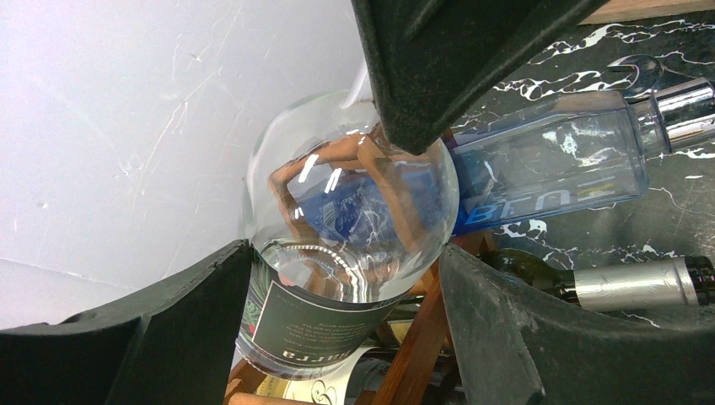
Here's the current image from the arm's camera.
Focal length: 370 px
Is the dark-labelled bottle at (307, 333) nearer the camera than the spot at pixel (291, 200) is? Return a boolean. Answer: false
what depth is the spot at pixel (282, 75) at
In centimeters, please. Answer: approximately 36.8 centimeters
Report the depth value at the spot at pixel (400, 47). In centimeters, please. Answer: approximately 8.4 centimeters
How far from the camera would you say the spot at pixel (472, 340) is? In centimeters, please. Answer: approximately 10.7 centimeters
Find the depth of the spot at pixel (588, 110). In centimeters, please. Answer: approximately 19.2 centimeters
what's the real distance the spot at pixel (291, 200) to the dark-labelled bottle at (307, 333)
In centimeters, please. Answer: approximately 6.3 centimeters
